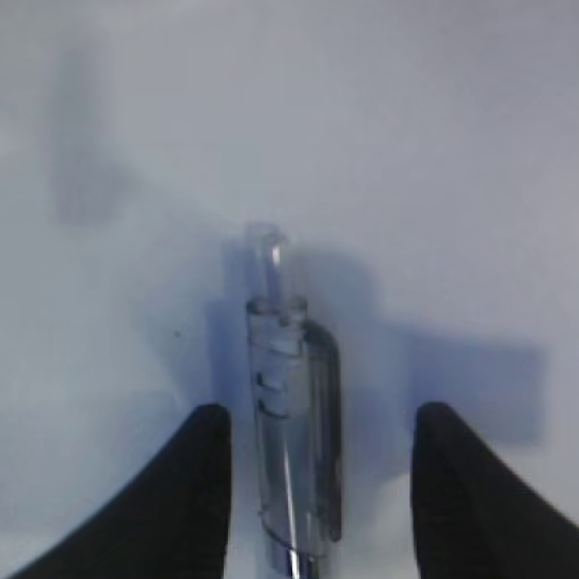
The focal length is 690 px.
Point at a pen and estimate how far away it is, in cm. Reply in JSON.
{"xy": [294, 354], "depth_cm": 11.1}
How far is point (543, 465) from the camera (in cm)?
12.4
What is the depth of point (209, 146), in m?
0.111
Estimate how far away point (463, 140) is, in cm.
11.0
